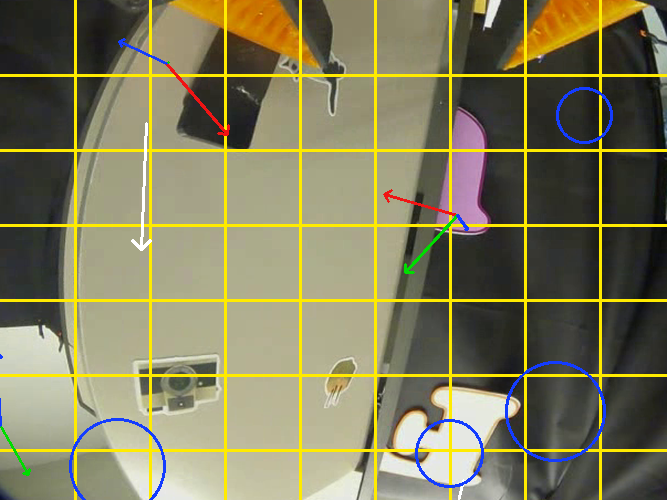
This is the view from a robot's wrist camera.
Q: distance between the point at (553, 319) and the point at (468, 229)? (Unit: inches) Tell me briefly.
~10.2 inches
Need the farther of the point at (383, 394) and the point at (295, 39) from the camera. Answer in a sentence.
The more distant is the point at (383, 394).
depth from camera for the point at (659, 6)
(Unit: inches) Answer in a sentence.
The camera is 1.6 inches from the point at (659, 6).
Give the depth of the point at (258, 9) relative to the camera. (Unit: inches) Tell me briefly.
Close to 3.5 inches.
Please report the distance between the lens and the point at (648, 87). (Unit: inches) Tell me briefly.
16.8 inches.
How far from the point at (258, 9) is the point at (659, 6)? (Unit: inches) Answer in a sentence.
My estimate is 4.9 inches.
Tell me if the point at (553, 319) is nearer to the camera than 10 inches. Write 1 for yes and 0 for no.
0
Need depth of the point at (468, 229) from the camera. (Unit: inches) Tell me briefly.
About 24.5 inches from the camera.
